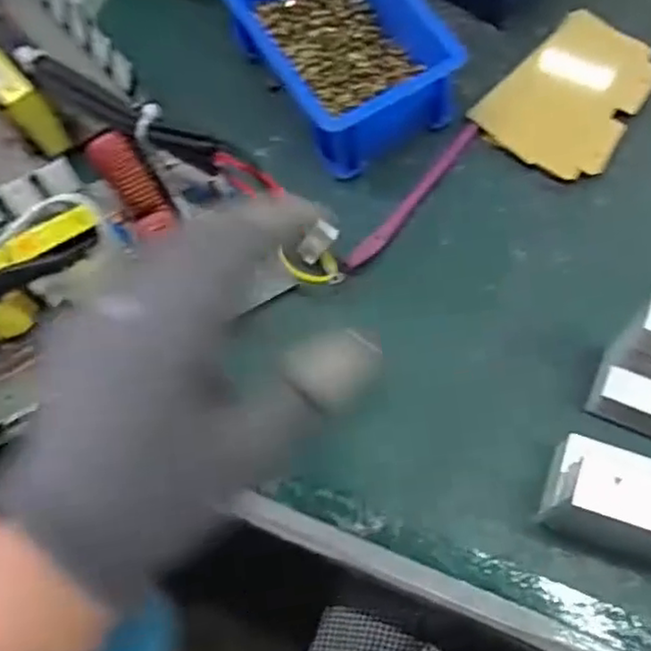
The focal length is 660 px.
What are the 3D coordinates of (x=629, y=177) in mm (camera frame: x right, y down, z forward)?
(196, -94, 403)

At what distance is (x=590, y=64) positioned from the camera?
1.416 ft

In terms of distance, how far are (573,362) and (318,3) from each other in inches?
11.53

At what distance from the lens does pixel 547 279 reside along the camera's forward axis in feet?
1.281

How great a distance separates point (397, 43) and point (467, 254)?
150mm

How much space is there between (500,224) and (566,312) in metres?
0.070

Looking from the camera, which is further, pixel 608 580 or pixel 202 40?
pixel 202 40

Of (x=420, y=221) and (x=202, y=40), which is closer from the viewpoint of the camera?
(x=420, y=221)

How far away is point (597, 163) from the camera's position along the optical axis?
0.404 meters

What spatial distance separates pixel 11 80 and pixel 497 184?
286 millimetres

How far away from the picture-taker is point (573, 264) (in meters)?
0.387

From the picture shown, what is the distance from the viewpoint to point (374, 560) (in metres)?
0.340

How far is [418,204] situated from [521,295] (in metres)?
0.087

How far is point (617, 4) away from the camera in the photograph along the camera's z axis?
46.8 centimetres

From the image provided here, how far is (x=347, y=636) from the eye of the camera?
0.475m

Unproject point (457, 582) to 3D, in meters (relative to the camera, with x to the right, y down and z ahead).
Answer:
(0.071, 0.136, 0.330)

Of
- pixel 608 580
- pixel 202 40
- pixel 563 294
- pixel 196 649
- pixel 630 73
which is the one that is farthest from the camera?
pixel 196 649

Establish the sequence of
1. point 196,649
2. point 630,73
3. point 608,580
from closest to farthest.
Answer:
point 608,580, point 630,73, point 196,649

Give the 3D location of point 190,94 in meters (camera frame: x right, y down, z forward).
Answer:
(-0.084, -0.153, 0.480)

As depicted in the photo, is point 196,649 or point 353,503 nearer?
point 353,503

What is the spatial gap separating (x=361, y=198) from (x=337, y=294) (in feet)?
0.208

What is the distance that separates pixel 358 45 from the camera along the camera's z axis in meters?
0.455

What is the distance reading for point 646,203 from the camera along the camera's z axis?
394 millimetres
